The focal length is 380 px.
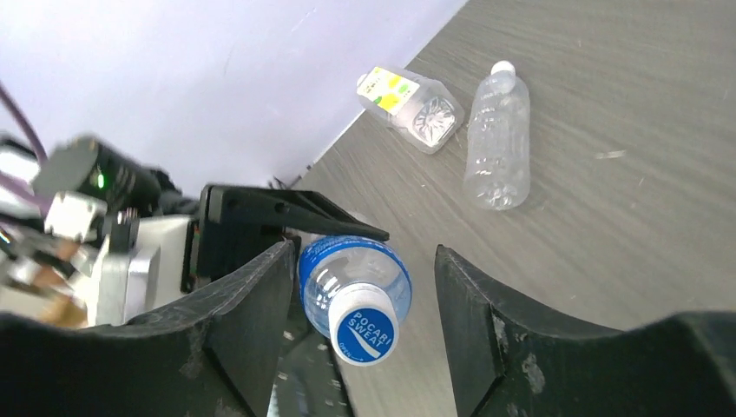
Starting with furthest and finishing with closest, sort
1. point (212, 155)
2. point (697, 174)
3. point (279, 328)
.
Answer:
point (212, 155) → point (697, 174) → point (279, 328)

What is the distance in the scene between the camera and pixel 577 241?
0.343 metres

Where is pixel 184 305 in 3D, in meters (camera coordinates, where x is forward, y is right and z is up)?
(0.085, -0.042, -0.022)

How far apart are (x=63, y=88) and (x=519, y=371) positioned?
78.0 centimetres

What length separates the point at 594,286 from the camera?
1.037 ft

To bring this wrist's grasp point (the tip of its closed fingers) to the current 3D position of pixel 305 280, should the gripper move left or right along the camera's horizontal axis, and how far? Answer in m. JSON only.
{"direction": "left", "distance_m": 0.033}

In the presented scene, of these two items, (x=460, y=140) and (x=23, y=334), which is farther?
(x=460, y=140)

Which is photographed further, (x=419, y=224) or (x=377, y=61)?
(x=377, y=61)

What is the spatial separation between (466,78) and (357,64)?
26.2 cm

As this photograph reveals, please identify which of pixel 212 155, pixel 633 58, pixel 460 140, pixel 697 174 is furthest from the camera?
pixel 212 155

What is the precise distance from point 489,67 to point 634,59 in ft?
0.621

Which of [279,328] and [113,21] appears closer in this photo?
[279,328]

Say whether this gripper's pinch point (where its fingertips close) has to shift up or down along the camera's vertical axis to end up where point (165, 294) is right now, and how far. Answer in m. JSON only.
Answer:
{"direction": "down", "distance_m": 0.034}

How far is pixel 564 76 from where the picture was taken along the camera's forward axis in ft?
1.453

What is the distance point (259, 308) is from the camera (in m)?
0.104

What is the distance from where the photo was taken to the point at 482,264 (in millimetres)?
395

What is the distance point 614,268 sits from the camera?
0.313 meters

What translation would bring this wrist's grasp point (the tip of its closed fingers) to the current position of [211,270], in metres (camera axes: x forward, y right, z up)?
(0.092, -0.099, -0.022)

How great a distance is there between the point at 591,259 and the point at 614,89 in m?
0.194

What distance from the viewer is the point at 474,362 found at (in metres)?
0.089

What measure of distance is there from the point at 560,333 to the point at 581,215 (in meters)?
0.335

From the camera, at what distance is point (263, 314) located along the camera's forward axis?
0.107 metres

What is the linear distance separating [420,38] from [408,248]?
470 mm

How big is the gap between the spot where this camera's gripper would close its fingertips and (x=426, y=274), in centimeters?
30.0

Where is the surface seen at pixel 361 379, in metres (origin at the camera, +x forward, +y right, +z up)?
(0.424, -0.010, -0.192)

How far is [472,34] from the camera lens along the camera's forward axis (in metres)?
0.607

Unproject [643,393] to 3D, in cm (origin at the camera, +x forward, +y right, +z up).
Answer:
(3.9, 2.9, -1.9)
